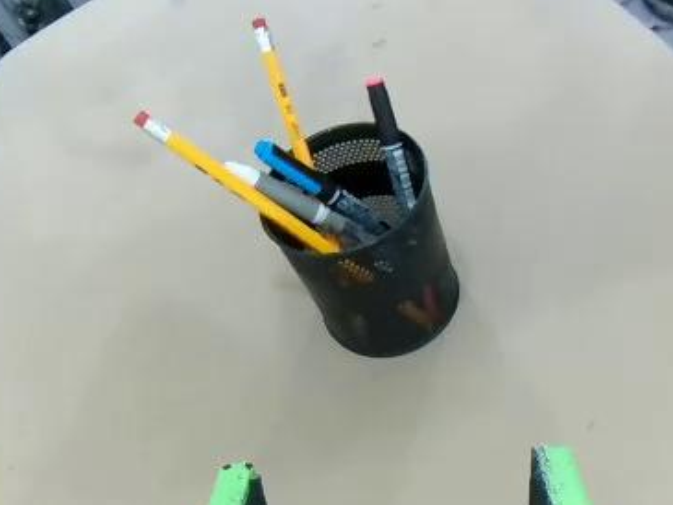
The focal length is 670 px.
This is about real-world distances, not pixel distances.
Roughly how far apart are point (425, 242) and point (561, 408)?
4.26 inches

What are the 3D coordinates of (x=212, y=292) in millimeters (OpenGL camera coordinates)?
(-79, -24, -425)

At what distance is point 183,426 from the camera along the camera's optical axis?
0.37 m

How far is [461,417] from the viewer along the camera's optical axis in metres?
0.33

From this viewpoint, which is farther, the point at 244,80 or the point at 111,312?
the point at 244,80

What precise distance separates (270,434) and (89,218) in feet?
0.84

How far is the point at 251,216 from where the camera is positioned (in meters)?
0.45

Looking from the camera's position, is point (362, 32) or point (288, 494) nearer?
point (288, 494)

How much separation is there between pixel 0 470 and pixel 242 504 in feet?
1.17

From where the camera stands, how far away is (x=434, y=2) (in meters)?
0.54

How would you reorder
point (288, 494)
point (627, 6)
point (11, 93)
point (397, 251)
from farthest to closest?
point (627, 6)
point (11, 93)
point (288, 494)
point (397, 251)

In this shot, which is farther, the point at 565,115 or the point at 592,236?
the point at 565,115

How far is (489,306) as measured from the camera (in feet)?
1.18

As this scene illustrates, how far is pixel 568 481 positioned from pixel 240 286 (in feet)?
1.05

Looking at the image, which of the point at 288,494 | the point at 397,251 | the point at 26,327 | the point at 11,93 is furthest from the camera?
the point at 11,93

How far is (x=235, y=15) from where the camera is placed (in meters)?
0.62

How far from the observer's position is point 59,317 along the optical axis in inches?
17.94

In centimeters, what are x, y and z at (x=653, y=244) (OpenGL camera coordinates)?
(17.9, 0.8, -35.2)

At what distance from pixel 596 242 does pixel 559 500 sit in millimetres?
277

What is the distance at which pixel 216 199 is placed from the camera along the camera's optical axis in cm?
47.4

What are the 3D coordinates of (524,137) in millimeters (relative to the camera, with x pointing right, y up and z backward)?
(122, 78, -425)

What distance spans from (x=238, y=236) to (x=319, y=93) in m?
0.14

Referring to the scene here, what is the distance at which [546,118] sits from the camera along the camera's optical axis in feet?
1.41
